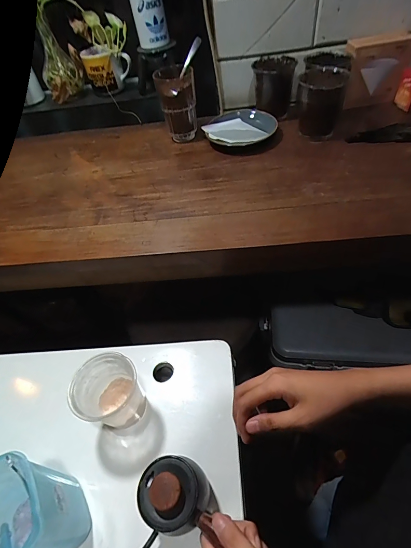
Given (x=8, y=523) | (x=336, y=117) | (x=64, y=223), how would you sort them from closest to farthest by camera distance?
(x=8, y=523) → (x=64, y=223) → (x=336, y=117)

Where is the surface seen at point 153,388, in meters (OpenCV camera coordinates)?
(-0.085, 0.187, 0.498)

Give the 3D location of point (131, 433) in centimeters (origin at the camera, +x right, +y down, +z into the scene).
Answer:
(-11.3, 24.1, 46.3)

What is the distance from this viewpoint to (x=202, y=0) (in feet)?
1.847

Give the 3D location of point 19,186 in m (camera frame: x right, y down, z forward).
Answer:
(-0.372, -0.176, 0.613)

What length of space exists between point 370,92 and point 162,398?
72.4cm

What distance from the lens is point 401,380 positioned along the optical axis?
32.9 centimetres

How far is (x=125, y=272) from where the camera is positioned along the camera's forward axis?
0.504 m

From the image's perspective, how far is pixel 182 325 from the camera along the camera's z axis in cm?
78.8

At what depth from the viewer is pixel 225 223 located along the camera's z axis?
0.477 metres

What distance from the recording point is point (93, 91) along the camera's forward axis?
0.713 m

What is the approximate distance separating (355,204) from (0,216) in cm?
61.2

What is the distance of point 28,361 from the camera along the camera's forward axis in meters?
0.554

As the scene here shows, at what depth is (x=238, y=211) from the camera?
1.619ft

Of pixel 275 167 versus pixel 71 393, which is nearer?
pixel 71 393

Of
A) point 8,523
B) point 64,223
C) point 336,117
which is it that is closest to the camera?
point 8,523

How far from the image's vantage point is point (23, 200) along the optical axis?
0.582 meters

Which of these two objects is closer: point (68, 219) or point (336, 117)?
point (68, 219)

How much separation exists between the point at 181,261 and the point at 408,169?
1.371ft

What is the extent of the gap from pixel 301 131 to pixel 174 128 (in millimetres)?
258

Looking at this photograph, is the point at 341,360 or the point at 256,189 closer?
the point at 256,189

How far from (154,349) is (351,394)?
13.07 inches

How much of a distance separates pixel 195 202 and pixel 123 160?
8.83 inches
